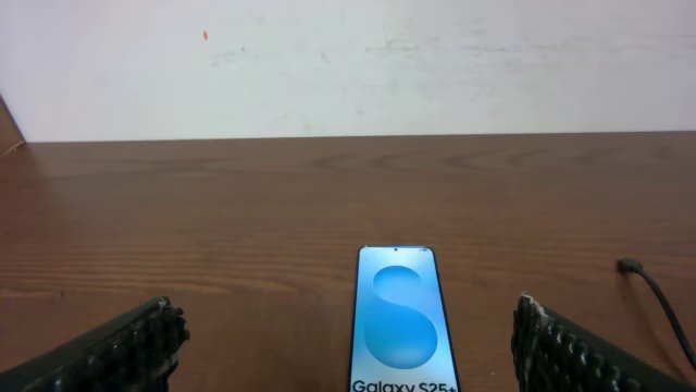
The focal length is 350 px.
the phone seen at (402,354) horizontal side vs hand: Right
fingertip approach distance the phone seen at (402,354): 10.7 cm
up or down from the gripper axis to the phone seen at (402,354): Down
